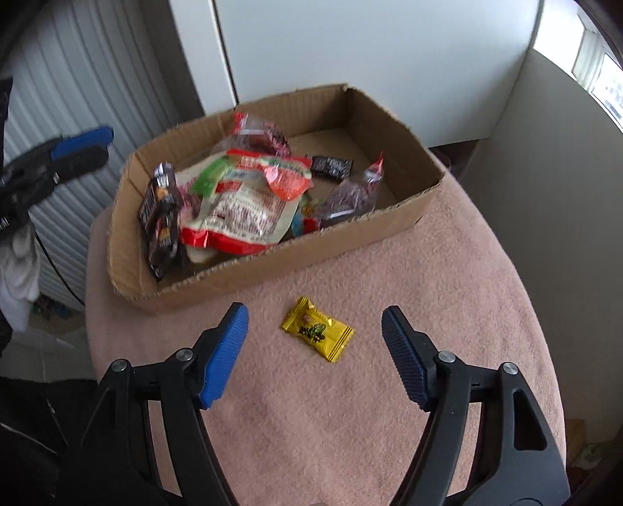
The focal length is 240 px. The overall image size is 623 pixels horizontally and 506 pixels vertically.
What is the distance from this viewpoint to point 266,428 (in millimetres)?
141

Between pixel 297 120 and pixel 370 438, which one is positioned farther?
pixel 297 120

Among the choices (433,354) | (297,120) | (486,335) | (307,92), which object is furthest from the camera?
(297,120)

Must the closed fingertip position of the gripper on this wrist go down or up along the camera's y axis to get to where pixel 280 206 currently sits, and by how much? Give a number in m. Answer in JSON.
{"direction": "up", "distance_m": 0.068}

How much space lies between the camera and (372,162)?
0.846 ft

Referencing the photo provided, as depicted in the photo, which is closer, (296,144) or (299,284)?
(299,284)

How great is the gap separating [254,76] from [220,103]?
53mm

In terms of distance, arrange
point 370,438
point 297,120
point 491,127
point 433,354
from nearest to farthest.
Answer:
point 433,354, point 370,438, point 297,120, point 491,127

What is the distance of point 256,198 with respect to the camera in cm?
18.2

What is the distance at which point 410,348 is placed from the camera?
0.251 ft

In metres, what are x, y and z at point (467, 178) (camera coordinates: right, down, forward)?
(0.497, -0.219, 0.636)

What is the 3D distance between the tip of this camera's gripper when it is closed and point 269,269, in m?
0.058

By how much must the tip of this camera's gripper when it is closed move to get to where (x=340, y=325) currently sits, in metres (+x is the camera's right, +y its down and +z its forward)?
(0.020, 0.023, 0.044)

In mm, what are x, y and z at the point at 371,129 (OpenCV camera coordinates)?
(67, -134, 245)

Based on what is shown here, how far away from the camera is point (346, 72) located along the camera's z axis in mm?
273

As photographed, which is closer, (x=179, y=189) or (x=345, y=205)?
(x=345, y=205)

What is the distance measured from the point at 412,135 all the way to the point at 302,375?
0.225 metres

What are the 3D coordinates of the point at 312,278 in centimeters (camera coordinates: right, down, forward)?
(-0.1, 2.7, 20.0)

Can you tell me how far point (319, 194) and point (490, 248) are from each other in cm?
19.3

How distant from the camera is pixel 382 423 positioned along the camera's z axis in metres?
0.142

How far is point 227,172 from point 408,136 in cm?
16.7

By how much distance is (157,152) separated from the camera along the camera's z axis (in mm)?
218

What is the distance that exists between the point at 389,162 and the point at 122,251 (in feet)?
0.911

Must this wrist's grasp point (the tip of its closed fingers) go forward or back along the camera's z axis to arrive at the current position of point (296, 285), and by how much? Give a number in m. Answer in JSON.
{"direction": "forward", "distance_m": 0.068}

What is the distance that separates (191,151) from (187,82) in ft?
0.600

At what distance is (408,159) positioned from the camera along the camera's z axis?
0.680 ft

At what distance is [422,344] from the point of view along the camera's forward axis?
0.253 ft
